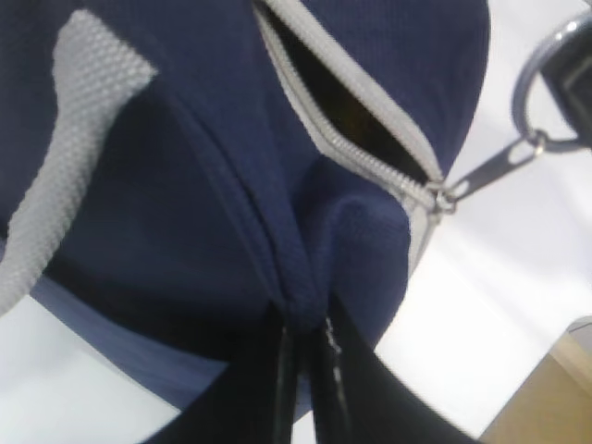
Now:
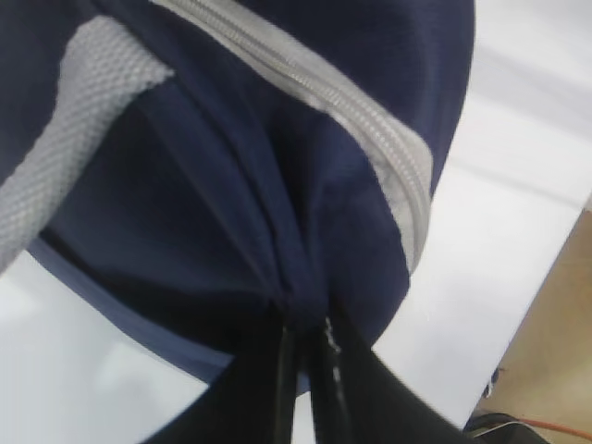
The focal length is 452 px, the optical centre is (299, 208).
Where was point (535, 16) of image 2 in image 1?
[547, 172]
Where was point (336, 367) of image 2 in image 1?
on the gripper
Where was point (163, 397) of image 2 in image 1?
[123, 430]
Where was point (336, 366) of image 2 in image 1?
on the gripper
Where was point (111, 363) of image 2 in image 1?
[82, 381]
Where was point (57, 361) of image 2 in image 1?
[30, 362]
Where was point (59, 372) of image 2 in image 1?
[28, 374]
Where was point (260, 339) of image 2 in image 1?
on the gripper
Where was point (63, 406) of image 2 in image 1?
[22, 410]
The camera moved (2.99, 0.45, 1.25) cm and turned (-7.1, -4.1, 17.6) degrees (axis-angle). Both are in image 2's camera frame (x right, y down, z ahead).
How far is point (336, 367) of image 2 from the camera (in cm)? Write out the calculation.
In image 1: it moves with the camera, so can't triangulate
Depth ≈ 8.2 cm
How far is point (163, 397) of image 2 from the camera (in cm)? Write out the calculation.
In image 1: (123, 430)
Lens distortion: small
Without the rotation = (123, 430) rotated by (7.1, 4.1, -17.6) degrees = (228, 396)
Disparity in x = 228 − 163 = 65 px
Pixels from centre = 228 − 299 = -71 px
Depth = (focal length × move right − pixels from centre × move ahead) ÷ disparity = (452 × 2.99 − (-71) × 1.25) ÷ 65 = (1351.48 − (-88.75)) ÷ 65 = 1440.23 ÷ 65 = 22.2 cm
